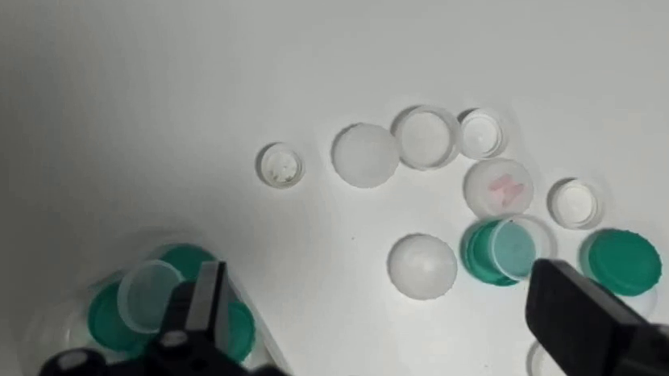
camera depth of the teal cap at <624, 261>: 339 mm
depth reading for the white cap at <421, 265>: 335 mm
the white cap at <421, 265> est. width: 43 mm
